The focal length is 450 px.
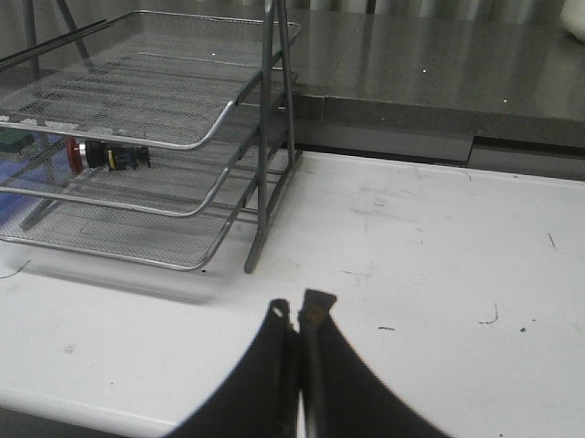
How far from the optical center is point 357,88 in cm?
69.4

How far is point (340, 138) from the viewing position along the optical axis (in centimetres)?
70.4

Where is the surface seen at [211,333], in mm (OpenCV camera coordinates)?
(-72, 116, 418)

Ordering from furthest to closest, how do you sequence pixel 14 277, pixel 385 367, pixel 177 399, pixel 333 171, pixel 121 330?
1. pixel 333 171
2. pixel 14 277
3. pixel 121 330
4. pixel 385 367
5. pixel 177 399

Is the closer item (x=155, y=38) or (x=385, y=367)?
(x=385, y=367)

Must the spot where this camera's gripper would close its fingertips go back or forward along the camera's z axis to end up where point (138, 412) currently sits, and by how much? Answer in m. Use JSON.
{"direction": "forward", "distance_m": 0.236}

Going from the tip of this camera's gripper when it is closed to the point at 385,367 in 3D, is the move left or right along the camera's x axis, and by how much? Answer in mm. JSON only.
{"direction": "right", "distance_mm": 80}

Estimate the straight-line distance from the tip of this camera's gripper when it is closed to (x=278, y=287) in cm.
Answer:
35.7

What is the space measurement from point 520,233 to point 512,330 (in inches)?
6.68

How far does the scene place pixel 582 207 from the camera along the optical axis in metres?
0.60

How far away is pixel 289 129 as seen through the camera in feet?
2.00

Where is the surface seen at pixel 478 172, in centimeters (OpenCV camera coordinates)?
(28.2, -5.5, 67.7)

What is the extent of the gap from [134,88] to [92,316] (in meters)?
0.25

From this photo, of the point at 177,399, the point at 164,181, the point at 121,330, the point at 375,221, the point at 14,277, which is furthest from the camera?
the point at 164,181

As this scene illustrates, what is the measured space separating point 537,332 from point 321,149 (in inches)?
16.01

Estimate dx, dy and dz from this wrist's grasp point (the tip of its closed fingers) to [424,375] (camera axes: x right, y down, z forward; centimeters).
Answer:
(11.2, 11.1, 27.0)

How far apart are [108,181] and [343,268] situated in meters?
0.34

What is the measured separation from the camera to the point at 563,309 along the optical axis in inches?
17.80

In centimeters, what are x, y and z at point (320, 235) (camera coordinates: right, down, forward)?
(3.7, 3.3, 54.4)

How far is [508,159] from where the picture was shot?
2.184 ft

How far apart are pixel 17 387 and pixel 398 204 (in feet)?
1.51

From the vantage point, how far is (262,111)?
18.33 inches

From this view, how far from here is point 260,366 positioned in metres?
0.08

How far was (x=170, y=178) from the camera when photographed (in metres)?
0.62

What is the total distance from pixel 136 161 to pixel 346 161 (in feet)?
1.11

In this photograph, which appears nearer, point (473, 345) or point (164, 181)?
point (473, 345)

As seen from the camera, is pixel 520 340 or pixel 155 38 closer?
pixel 520 340
